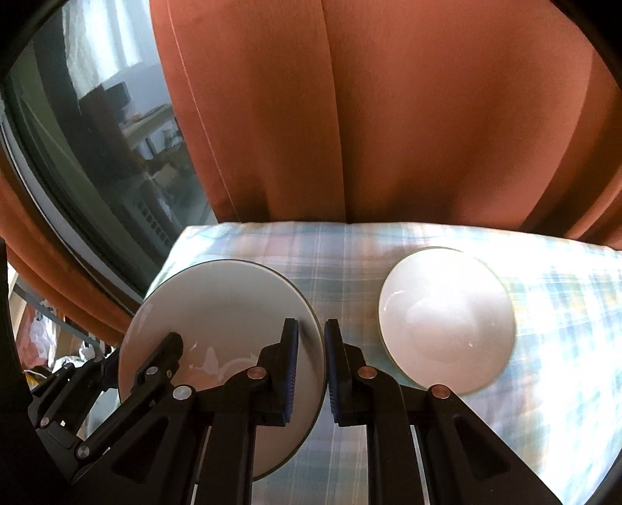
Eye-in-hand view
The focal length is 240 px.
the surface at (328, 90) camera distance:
16 cm
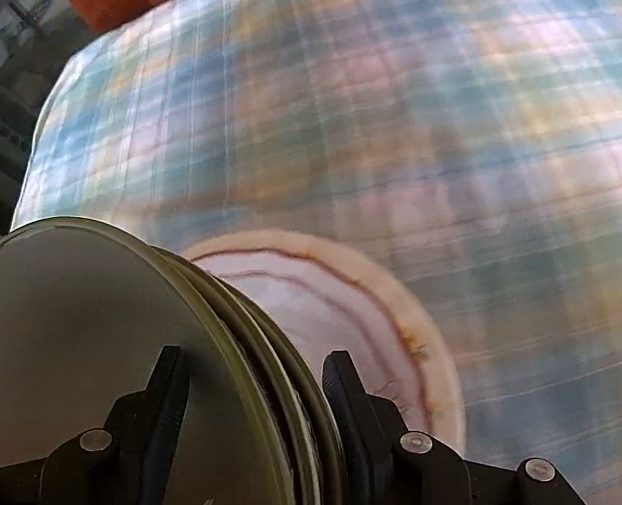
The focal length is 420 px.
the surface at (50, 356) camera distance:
12 cm
